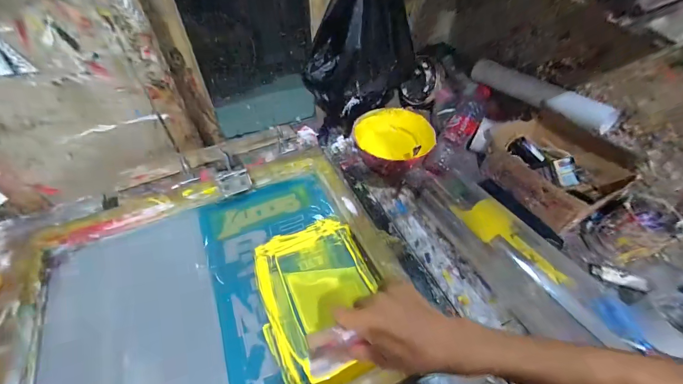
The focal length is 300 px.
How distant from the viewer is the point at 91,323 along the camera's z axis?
1.467 ft

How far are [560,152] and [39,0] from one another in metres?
0.950

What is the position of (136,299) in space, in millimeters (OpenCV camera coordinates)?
(-332, 174, 485)

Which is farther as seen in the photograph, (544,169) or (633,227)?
(544,169)

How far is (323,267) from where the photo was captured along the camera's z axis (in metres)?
0.513

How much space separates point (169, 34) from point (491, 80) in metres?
0.730

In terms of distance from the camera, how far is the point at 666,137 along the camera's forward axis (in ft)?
1.619

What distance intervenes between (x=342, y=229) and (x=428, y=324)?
10.81 inches

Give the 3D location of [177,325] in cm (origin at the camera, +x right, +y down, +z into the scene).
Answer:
(-27.7, 22.5, 50.6)

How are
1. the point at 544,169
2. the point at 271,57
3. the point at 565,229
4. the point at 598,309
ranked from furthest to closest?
the point at 271,57, the point at 544,169, the point at 565,229, the point at 598,309

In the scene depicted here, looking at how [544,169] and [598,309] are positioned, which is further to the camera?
[544,169]

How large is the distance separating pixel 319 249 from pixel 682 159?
1.989 ft

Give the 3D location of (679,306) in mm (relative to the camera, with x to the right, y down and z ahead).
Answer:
(507, 172, 450)

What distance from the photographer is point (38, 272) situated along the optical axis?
19.18 inches

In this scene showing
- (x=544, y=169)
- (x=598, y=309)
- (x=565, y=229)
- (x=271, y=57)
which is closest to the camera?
(x=598, y=309)

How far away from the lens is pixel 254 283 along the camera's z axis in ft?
1.633

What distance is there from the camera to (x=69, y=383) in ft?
1.337

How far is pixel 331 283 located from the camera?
0.492m

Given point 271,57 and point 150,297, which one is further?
point 271,57

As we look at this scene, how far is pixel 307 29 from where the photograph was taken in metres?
0.755

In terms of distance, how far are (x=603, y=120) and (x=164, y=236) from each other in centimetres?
83.0

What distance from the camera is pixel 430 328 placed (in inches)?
12.31

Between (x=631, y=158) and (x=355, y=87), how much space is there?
0.544 m
